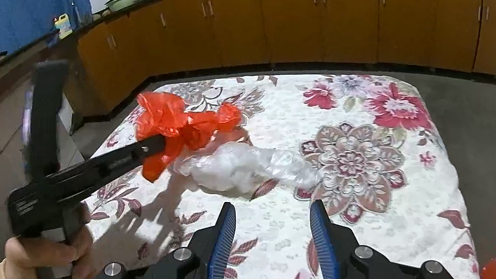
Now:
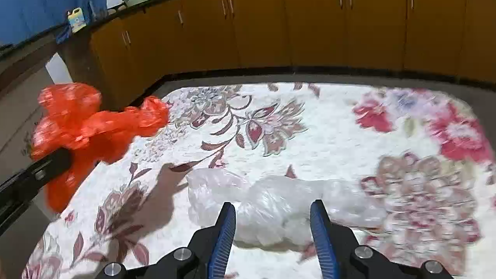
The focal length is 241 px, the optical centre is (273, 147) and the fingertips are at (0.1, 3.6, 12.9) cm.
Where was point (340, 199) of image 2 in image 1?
[284, 163]
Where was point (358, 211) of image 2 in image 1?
[298, 172]
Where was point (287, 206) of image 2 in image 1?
[236, 161]
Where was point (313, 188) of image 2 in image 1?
[262, 152]
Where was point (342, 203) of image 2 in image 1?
[285, 166]
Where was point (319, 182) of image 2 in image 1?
[270, 150]
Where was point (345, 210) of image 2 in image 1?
[288, 171]
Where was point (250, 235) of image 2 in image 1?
[212, 182]
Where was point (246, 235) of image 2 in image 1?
[209, 183]
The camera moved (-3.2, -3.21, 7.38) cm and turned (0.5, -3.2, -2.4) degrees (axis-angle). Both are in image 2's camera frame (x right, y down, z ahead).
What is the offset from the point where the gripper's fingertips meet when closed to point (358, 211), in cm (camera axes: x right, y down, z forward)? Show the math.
In image 1: (298, 172)
Lens distortion: too large to triangulate
Depth by eye ~ 18.2 cm
Right of the camera ~ 6.9 cm
Down from the camera ~ 5.2 cm
From the fingertips = (right, down, depth) - fingertips = (6.9, 5.2, 18.2) - (0.1, 3.6, 12.9) = (6.8, 1.6, 5.3) cm
Between the fingers? no
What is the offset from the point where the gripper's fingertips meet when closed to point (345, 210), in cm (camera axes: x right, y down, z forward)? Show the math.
In image 1: (288, 171)
Lens distortion: too large to triangulate
Depth by eye ~ 17.9 cm
Right of the camera ~ 5.7 cm
Down from the camera ~ 4.9 cm
From the fingertips = (right, down, depth) - fingertips = (5.7, 4.9, 17.9) - (0.1, 3.6, 12.9) = (5.6, 1.3, 5.0) cm
Between the fingers? no
